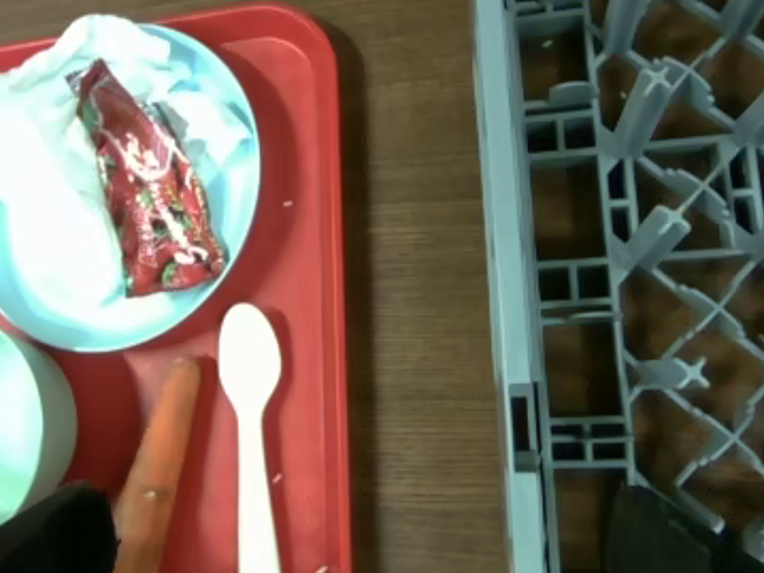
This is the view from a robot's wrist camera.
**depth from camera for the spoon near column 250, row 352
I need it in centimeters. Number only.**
35.4

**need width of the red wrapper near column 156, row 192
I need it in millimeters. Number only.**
48

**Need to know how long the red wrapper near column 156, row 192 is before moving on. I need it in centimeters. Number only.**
10.8

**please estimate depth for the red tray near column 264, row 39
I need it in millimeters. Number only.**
390

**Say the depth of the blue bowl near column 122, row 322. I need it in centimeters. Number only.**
37.7

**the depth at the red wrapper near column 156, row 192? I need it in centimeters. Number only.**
37.0

